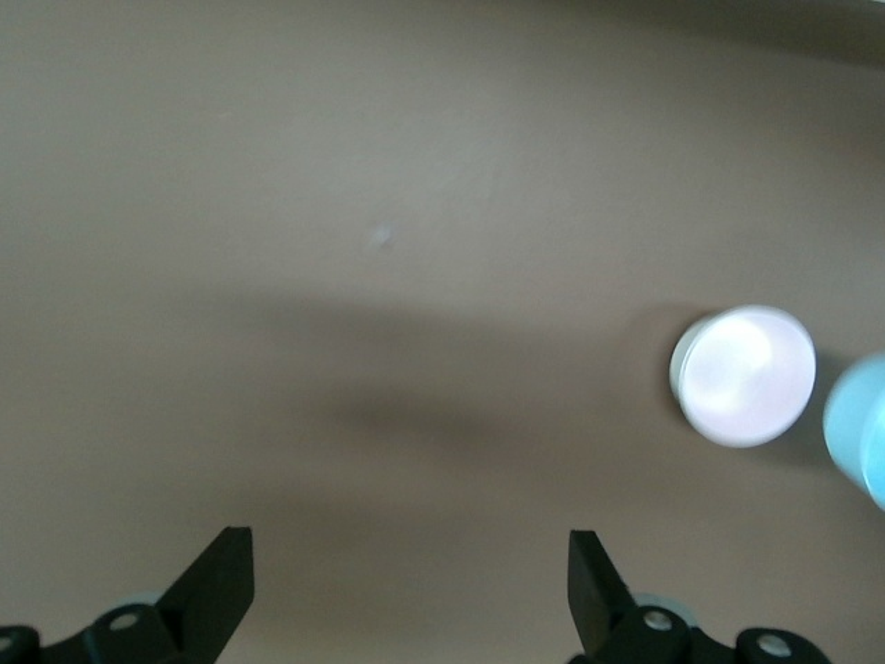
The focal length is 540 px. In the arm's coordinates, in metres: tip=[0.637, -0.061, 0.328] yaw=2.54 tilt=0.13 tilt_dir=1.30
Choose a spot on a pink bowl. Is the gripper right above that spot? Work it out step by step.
Pink bowl: pixel (744, 376)
Spot straight below the gripper: (419, 330)
Offset right in the image ≈ 0.300 m
Offset up in the image ≈ -0.049 m
Image right, in the arm's axes = (cos(yaw), sin(yaw)) = (cos(2.54), sin(2.54)) = (-0.824, 0.566)
Image up, in the arm's axes = (-sin(yaw), cos(yaw)) = (-0.566, -0.824)
Move = offset right · image right + offset up · image up = 0.300 · (-0.824, 0.566) + (-0.049) · (-0.566, -0.824) = (-0.219, 0.210) m
Goal = tip + move = (0.637, -0.061) + (-0.219, 0.210) = (0.418, 0.149) m
Length of the move = √((-0.219)² + 0.210²) = 0.303 m
Lined up (within 0.02 m)? 0.303 ≥ 0.02, so no
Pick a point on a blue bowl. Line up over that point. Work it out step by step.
Blue bowl: pixel (860, 428)
Spot straight below the gripper: (419, 330)
Offset right in the image ≈ 0.352 m
Offset up in the image ≈ -0.069 m
Image right, in the arm's axes = (cos(yaw), sin(yaw)) = (cos(2.54), sin(2.54)) = (-0.824, 0.566)
Image up, in the arm's axes = (-sin(yaw), cos(yaw)) = (-0.566, -0.824)
Move = offset right · image right + offset up · image up = 0.352 · (-0.824, 0.566) + (-0.069) · (-0.566, -0.824) = (-0.251, 0.256) m
Goal = tip + move = (0.637, -0.061) + (-0.251, 0.256) = (0.386, 0.195) m
Length of the move = √((-0.251)² + 0.256²) = 0.359 m
Lined up already (within 0.02 m)? 0.359 ≥ 0.02, so no
